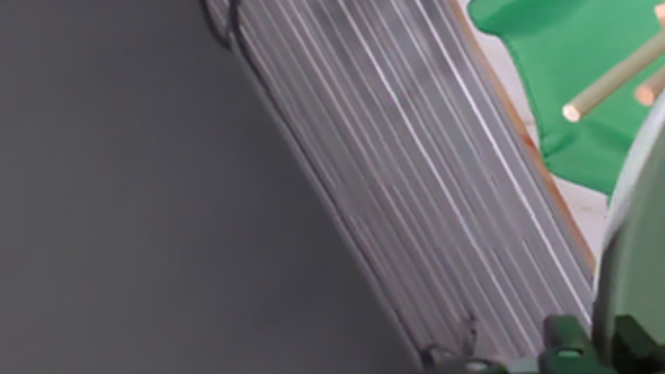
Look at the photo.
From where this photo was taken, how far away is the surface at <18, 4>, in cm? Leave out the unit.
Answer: 99.4
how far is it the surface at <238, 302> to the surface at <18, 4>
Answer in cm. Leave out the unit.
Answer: 40.4
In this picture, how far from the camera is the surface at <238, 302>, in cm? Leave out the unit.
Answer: 103.6
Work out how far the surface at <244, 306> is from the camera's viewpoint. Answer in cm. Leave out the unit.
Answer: 103.9
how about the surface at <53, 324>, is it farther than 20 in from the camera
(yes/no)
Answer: yes
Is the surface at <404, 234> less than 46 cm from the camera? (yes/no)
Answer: no
